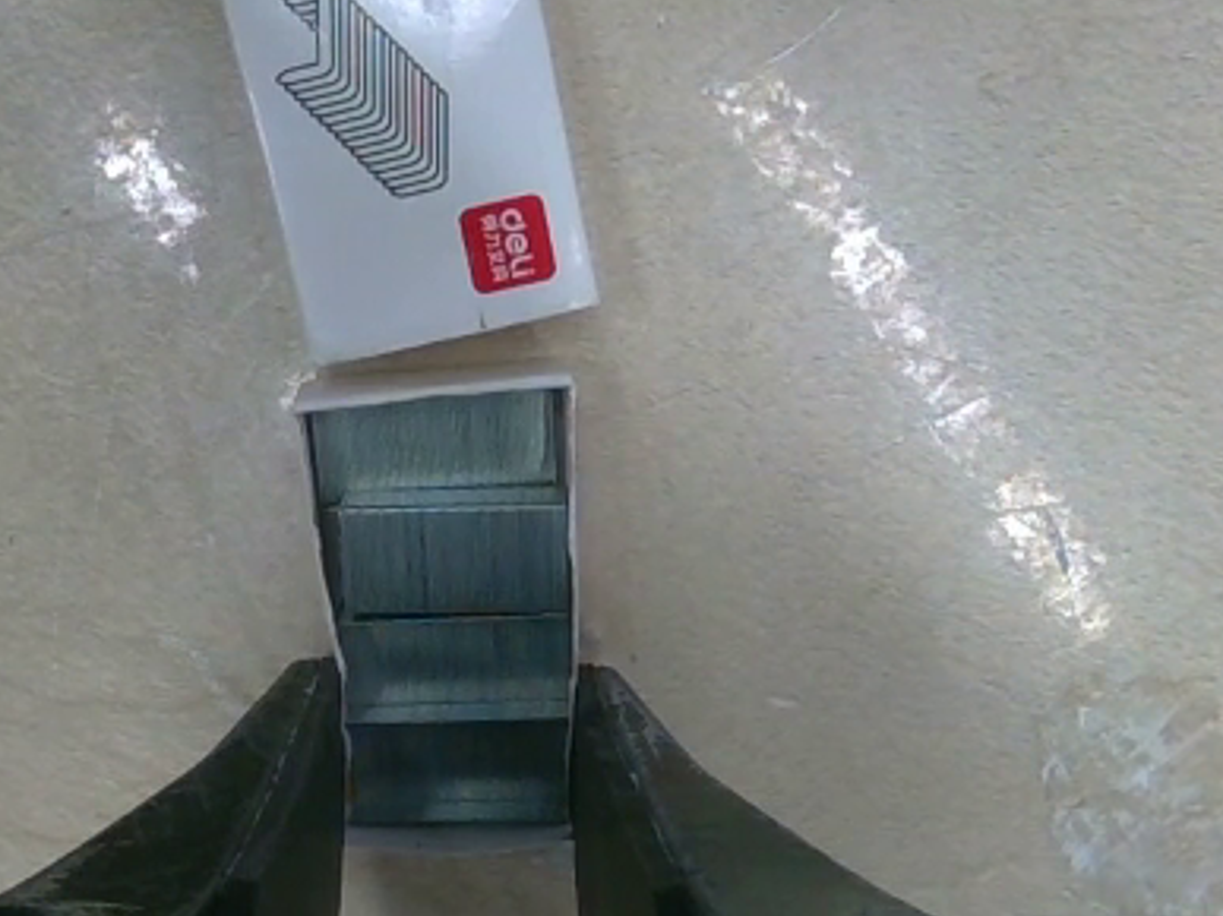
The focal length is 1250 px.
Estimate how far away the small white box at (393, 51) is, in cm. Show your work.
True span ≈ 2.9 cm
Edge pixels: (246, 84), (542, 18)
Apparent span = √((542 - 246)² + (84 - 18)²) = 303 px
Depth = focal length × true span / apparent span = 1250 × 2.9 / 303 = 12.0 cm
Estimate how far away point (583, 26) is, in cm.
13.2
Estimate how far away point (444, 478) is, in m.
0.132
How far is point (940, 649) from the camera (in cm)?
14.8
